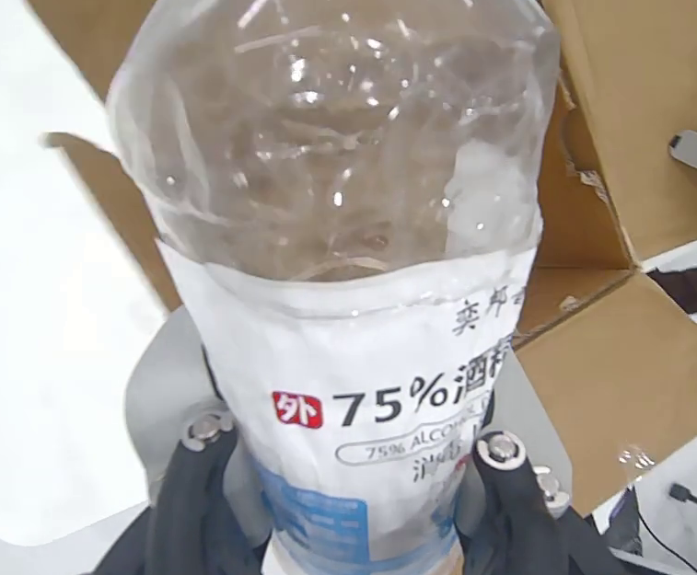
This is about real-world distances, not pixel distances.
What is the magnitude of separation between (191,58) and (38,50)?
0.48 metres

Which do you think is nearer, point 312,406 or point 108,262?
point 312,406

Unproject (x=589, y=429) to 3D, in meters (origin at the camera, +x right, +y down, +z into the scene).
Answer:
(0.161, 0.094, 0.278)

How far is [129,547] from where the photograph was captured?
0.246ft

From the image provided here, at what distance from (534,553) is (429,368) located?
0.118 feet

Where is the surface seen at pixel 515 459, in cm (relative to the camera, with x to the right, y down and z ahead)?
(3.4, 3.5, 8.5)

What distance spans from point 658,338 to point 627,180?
0.395 ft

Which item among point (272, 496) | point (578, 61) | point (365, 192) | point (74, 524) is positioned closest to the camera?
point (365, 192)

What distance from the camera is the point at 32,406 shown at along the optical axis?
421 mm

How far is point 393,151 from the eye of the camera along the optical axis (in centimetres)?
6.3

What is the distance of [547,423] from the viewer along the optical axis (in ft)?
0.33

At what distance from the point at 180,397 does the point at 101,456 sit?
0.42 metres

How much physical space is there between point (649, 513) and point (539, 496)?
168.0cm

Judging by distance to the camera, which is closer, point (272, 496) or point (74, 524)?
point (272, 496)

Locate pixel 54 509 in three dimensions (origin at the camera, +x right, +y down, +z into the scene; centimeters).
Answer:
(-30.6, 22.8, 42.6)

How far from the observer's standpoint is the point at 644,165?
0.33m

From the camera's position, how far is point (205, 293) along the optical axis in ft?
0.24

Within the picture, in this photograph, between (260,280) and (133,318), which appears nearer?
(260,280)

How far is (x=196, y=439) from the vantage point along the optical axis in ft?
0.30

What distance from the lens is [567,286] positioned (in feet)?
1.25

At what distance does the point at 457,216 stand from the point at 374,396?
1.21 inches

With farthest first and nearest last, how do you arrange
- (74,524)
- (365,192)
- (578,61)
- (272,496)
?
(74,524) → (578,61) → (272,496) → (365,192)

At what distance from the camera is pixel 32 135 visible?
1.369ft
